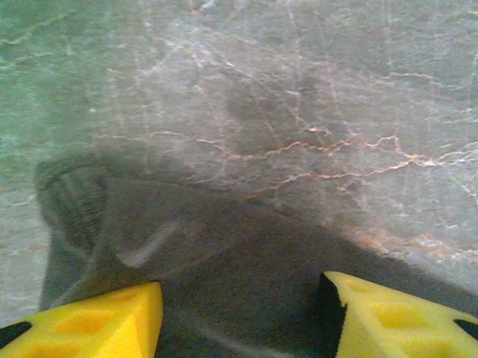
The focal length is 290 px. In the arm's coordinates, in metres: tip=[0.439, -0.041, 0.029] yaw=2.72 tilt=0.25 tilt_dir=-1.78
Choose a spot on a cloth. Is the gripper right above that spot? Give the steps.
Cloth: pixel (237, 266)
Where the gripper would land: (241, 270)
Gap right in the picture ≈ 0.000 m
Gap up in the picture ≈ 0.001 m
Picture right, in the arm's axes = (cos(yaw), sin(yaw)) = (cos(2.72), sin(2.72)) = (-0.912, 0.409)
Picture up, in the arm's axes = (-sin(yaw), cos(yaw)) = (-0.409, -0.912)
Move = gap right * picture right + gap up * picture up = 0.000 * (-0.912, 0.409) + 0.001 * (-0.409, -0.912) = (0.000, -0.001) m
Goal = tip + move = (0.439, -0.041) + (0.000, -0.001) = (0.439, -0.042) m
Length of the move = sqrt(0.000^2 + (-0.001)^2) = 0.001 m
Lined up (within 0.02 m)? 0.001 < 0.02, so yes
